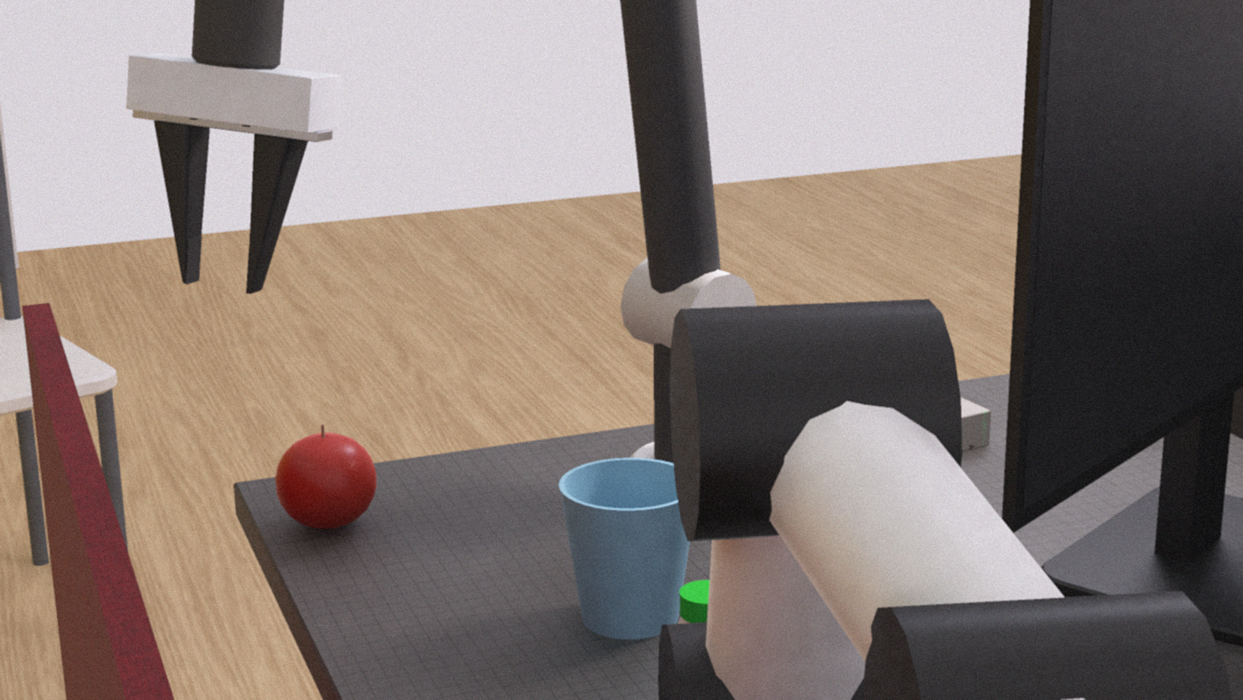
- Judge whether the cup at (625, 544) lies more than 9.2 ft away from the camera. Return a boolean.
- False
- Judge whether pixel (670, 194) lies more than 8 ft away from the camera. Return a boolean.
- False
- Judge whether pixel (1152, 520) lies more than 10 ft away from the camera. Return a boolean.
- False
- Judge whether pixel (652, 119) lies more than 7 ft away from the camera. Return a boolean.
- False
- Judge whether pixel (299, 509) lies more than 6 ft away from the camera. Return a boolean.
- False
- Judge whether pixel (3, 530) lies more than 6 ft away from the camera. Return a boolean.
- True
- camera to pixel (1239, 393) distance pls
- 5.7 ft or so.
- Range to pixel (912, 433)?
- Depth: 2.6 ft.
